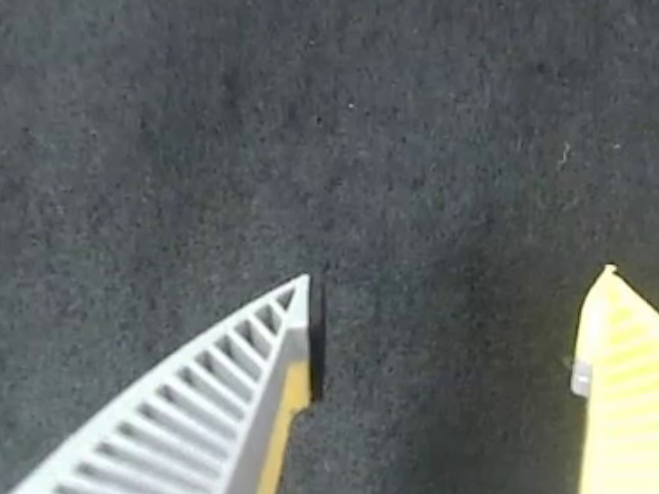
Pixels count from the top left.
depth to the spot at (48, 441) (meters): 0.169
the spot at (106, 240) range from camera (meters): 0.171
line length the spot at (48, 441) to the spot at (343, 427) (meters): 0.060
